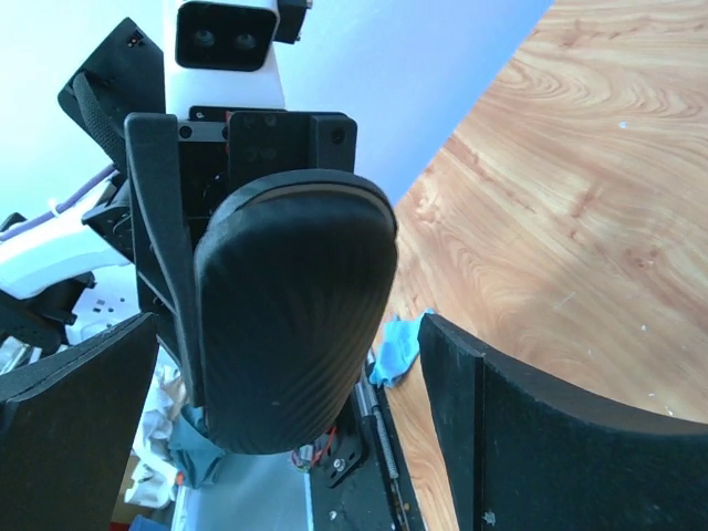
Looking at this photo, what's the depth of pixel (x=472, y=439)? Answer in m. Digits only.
0.106
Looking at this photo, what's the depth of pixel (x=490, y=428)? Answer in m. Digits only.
0.096
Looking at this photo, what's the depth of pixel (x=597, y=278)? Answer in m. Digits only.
0.393
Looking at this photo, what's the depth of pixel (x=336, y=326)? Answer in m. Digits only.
0.146
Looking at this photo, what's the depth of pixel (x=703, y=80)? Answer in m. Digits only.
0.405
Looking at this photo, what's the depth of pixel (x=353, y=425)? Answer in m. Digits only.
0.553
